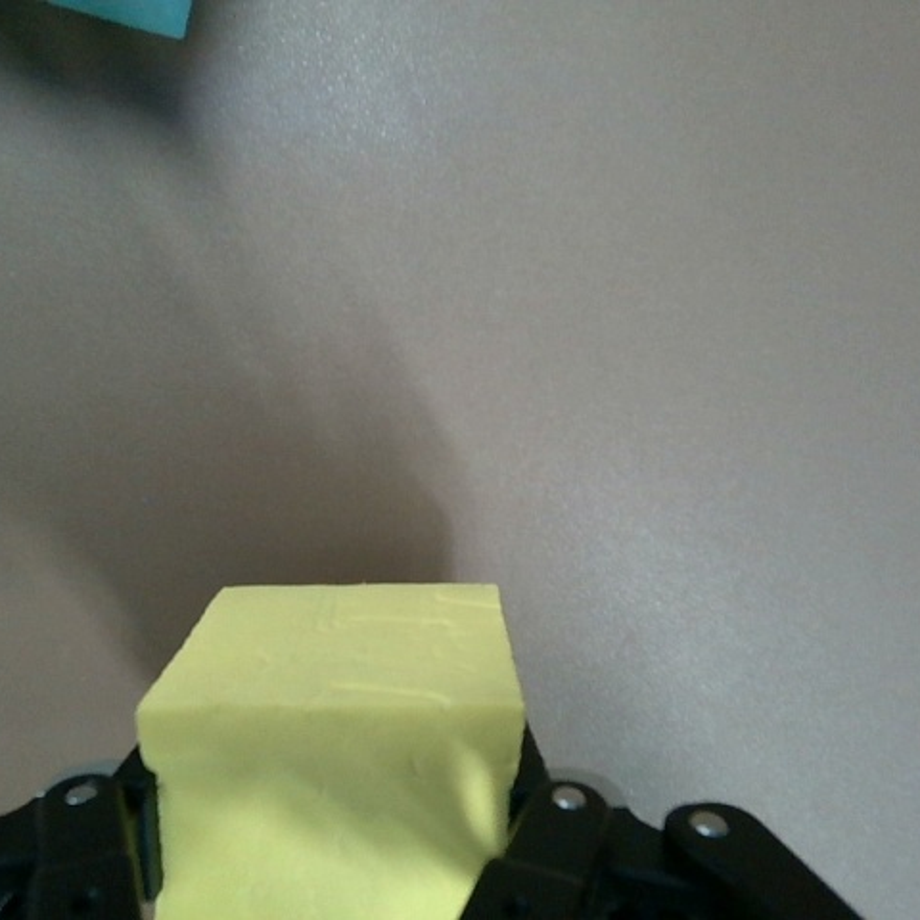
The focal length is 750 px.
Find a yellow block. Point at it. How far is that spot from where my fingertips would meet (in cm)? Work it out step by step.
Where the fingertips would meet: pixel (348, 749), depth: about 16.4 cm
Yellow block: pixel (332, 729), depth: about 11.7 cm
Ahead = object depth - fingertip depth = 11.7 - 16.4 = -4.7 cm
Right of the fingertips: about 0.0 cm
Down from the fingertips: about -2.1 cm
Total distance = sqrt(ahead^2 + right^2 + down^2) = sqrt((-4.7)^2 + 0.0^2 + (-2.1)^2) = 5.1 cm
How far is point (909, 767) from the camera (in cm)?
20.4
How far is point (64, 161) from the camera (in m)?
0.176
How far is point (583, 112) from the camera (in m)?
0.174
